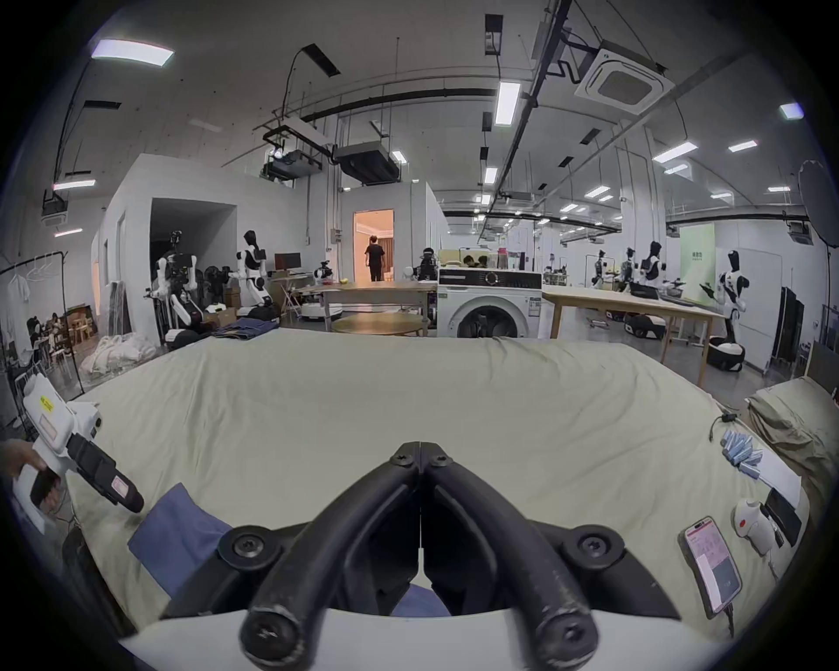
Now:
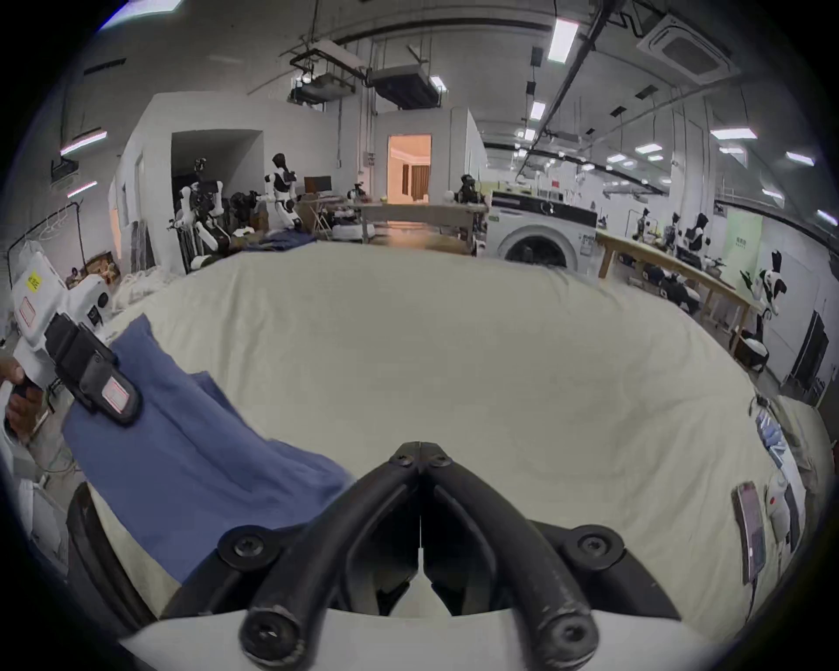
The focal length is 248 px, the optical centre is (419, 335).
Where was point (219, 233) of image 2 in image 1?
[192, 308]
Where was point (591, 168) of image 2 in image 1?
[547, 221]
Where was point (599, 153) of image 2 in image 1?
[552, 205]
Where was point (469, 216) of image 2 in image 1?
[421, 295]
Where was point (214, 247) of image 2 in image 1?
[187, 321]
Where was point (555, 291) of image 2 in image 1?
[491, 366]
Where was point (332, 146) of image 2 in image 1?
[302, 222]
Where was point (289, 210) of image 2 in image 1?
[259, 287]
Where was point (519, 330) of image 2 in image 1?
[441, 418]
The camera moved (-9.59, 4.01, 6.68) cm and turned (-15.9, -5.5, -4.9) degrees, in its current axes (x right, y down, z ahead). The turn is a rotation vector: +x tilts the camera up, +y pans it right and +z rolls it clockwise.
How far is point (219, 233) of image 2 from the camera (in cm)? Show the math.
Same point in image 1: (192, 308)
Lens distortion: too large to triangulate
Estimated depth ≈ 209.6 cm
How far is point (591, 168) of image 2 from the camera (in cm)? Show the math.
Same point in image 1: (547, 221)
Lens distortion: too large to triangulate
Estimated depth ≈ 487.9 cm
